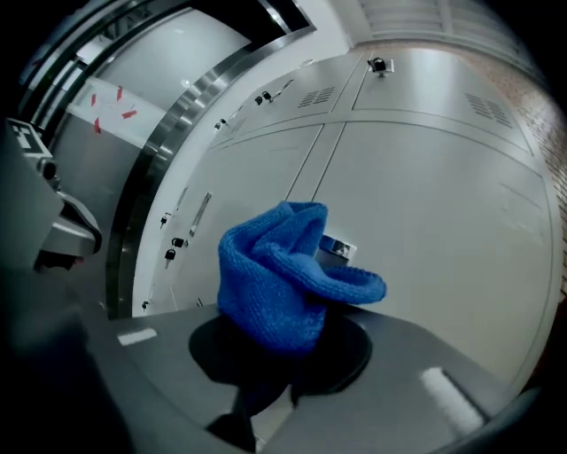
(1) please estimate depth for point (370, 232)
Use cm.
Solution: Its depth is about 9.1 cm.
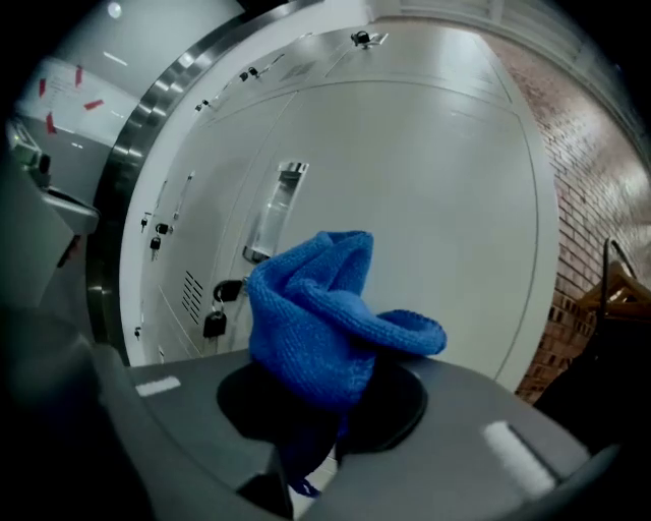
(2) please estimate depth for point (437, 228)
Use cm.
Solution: Its depth is about 8.9 cm.
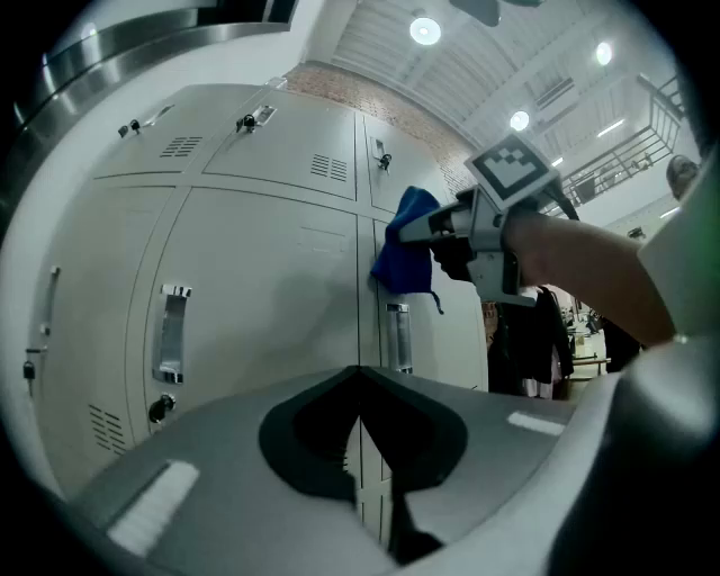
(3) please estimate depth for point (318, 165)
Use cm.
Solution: Its depth is about 26.9 cm.
